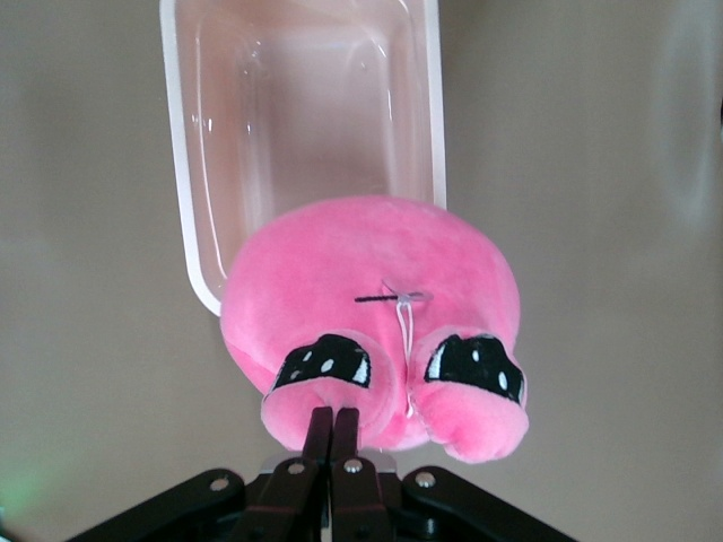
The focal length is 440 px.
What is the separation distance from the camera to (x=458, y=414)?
0.552 ft

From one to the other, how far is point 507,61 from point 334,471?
20.78 inches

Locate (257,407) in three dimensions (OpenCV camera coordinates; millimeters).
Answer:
(-137, 171, 555)

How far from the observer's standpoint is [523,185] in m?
0.53

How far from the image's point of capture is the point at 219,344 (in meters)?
0.54

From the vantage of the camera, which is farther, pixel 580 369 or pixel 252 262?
pixel 580 369

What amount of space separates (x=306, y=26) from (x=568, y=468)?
64.2 cm

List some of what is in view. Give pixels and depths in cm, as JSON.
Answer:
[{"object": "toy", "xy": [373, 288], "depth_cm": 21.1}]

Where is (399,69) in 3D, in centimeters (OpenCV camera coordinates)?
(4.0, -23.1, 49.4)

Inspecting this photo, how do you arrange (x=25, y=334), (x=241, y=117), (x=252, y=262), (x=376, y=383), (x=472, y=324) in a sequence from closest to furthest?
(x=376, y=383), (x=472, y=324), (x=252, y=262), (x=241, y=117), (x=25, y=334)

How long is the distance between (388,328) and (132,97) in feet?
1.55

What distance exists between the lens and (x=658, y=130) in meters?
0.53

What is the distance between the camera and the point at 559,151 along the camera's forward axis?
526 mm

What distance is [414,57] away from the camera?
422 mm

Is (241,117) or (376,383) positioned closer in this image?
(376,383)

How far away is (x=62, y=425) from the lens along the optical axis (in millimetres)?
551

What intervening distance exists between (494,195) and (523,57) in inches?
6.50

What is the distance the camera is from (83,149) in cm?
51.0
